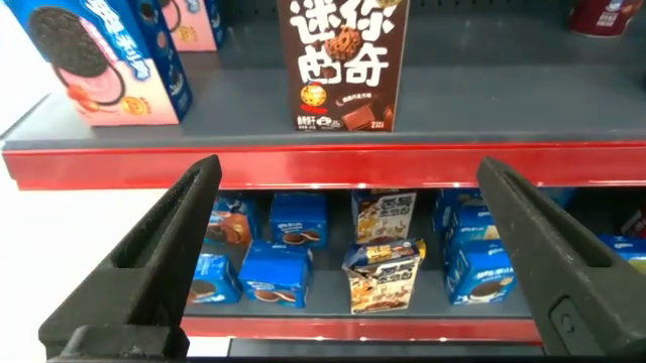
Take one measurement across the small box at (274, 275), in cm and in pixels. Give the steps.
True size ~ 9.6 cm
Endpoints: (270, 302), (280, 245)
Size in the image = sqrt((280 - 270)**2 + (302 - 245)**2) = 58 px
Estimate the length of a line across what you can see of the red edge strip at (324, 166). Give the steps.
True size ~ 3.3 cm
Endpoints: (324, 146), (324, 188)
Size in the image = 188 - 146 = 42 px
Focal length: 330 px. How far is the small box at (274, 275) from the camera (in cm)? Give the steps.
Distance from the camera = focal length * true size / size in the image = 330 * 9.6 / 58 = 54.6 cm
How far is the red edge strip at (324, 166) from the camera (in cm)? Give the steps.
Distance from the camera = focal length * true size / size in the image = 330 * 3.3 / 42 = 25.9 cm
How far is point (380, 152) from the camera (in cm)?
24.5
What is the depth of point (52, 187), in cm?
27.1
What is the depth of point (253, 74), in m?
0.33
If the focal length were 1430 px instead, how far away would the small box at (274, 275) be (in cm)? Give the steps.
Distance from the camera = focal length * true size / size in the image = 1430 * 9.6 / 58 = 236.7 cm
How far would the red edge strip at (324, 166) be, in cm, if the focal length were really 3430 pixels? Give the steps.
Distance from the camera = focal length * true size / size in the image = 3430 * 3.3 / 42 = 269.5 cm
